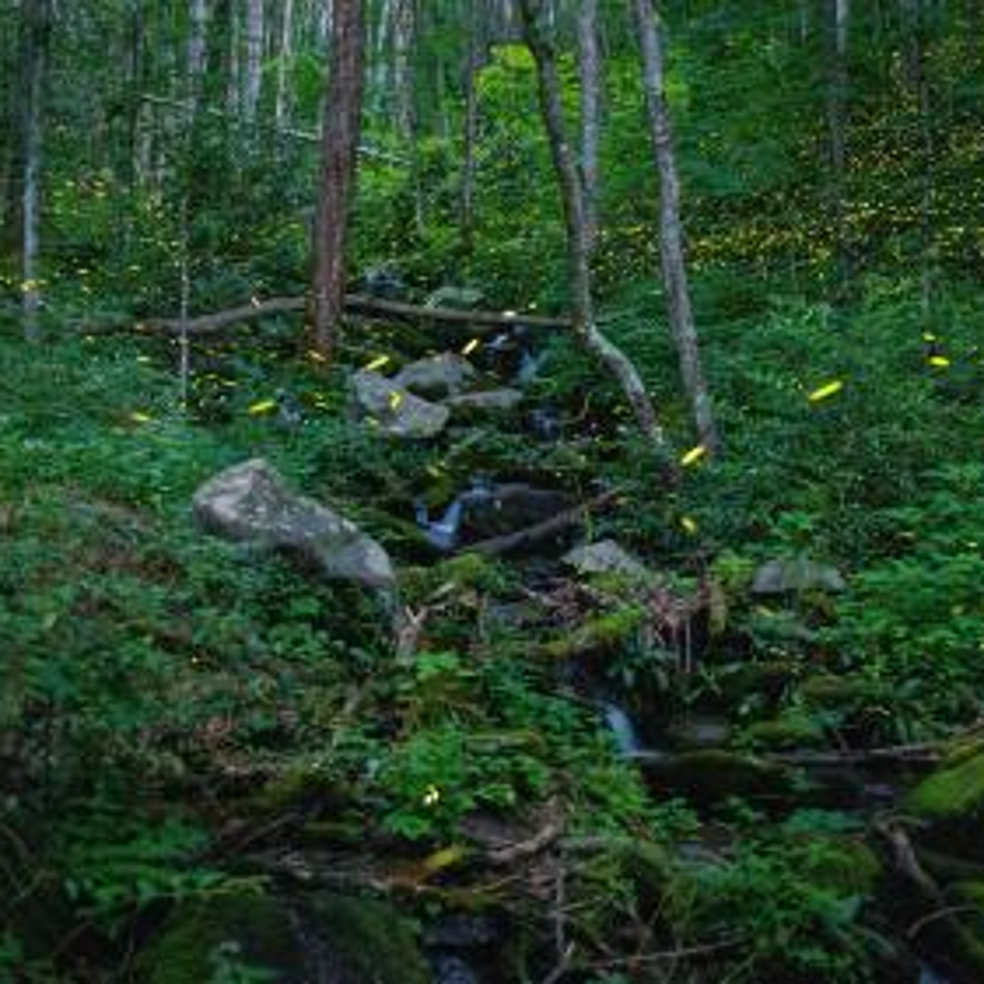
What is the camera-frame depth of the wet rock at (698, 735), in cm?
765.6
